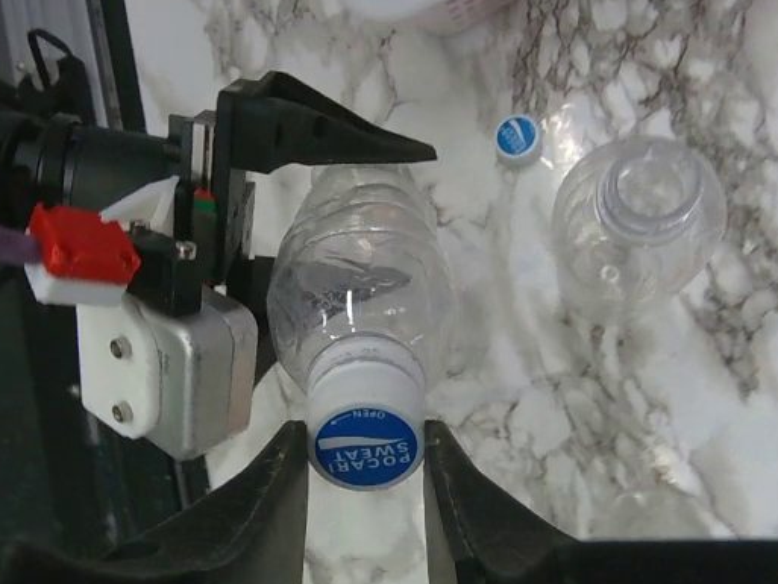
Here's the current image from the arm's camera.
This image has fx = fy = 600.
Question: Does the cap seen at (366, 389) measure wider than 1 centimetre across?
Answer: yes

Question: Farther one, the bottle seen at (360, 295) or the cap seen at (366, 389)? Answer in a sentence.
Answer: When the bottle seen at (360, 295) and the cap seen at (366, 389) are compared by camera distance, the farther is the bottle.

Question: If you stretched a string from the bottle seen at (360, 295) straight to the cap seen at (366, 389), how long would it be? (in cm) Answer in a sentence.
Answer: From the bottle seen at (360, 295) to the cap seen at (366, 389) it is 3.7 centimetres.

